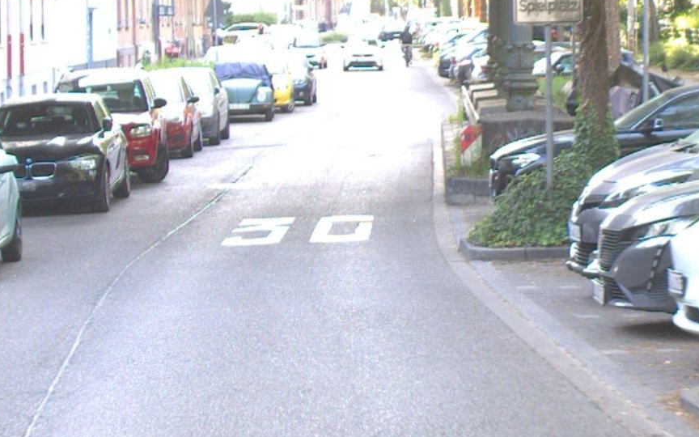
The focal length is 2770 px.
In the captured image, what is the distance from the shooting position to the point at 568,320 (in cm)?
1810

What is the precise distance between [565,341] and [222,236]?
1162 centimetres

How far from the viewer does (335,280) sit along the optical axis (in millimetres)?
22563

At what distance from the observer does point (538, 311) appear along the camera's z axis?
747 inches

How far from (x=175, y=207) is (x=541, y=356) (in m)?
18.0

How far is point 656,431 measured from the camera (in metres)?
12.9

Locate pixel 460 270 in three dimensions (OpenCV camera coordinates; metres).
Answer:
(0.92, 0.43, 22.92)

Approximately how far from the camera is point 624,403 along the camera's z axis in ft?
45.3

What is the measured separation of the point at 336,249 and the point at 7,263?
332 cm

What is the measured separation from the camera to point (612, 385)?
14552mm

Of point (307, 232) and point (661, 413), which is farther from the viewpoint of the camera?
point (307, 232)

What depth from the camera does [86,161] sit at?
111ft

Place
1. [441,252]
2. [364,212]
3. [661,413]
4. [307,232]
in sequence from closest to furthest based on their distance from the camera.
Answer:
1. [661,413]
2. [441,252]
3. [307,232]
4. [364,212]

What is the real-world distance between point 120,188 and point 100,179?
0.27 m

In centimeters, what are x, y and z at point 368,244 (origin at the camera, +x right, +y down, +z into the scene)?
(18, 25, 2644)

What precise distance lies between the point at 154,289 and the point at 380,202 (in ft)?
35.0

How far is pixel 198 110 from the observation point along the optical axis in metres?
47.3

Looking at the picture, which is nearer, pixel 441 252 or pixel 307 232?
pixel 441 252

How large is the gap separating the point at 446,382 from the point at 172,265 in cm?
997

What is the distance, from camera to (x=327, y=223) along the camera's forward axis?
2969 centimetres

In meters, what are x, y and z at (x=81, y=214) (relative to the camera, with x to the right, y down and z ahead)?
(-3.19, -0.05, 33.07)

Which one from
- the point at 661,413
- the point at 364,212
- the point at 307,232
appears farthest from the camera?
the point at 364,212
